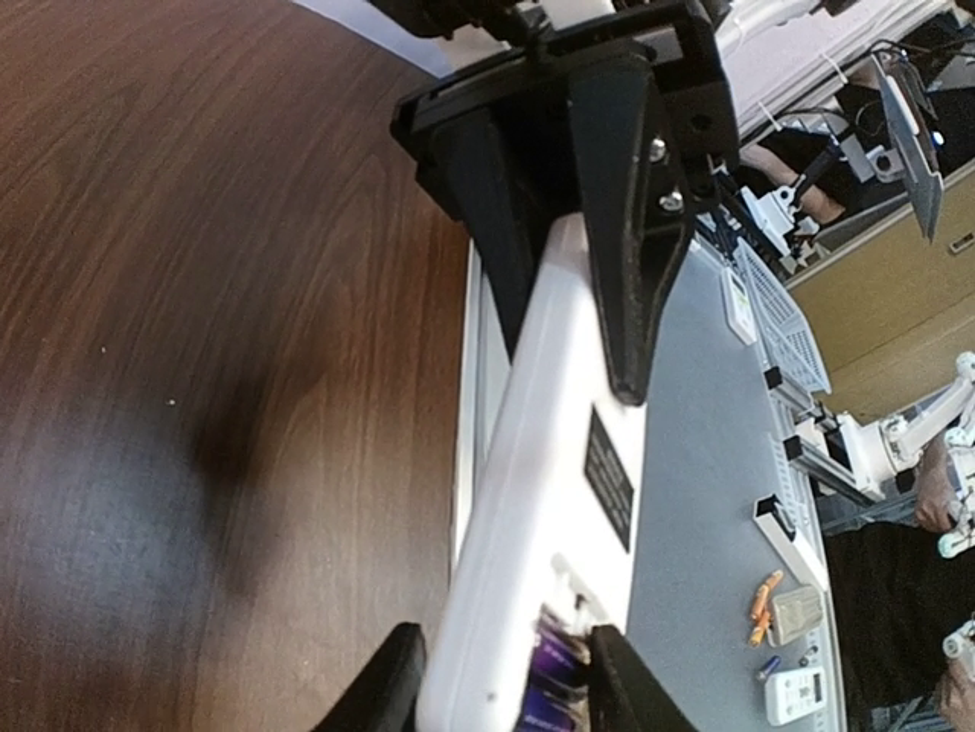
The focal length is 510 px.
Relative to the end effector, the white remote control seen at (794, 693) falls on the right.
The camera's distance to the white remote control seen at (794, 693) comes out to 36 cm.
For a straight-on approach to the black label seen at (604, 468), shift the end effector 2 cm to the right and 3 cm up.
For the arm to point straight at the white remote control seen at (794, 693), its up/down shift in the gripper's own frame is 32 cm down.
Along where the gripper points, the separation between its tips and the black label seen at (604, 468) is 2 cm.
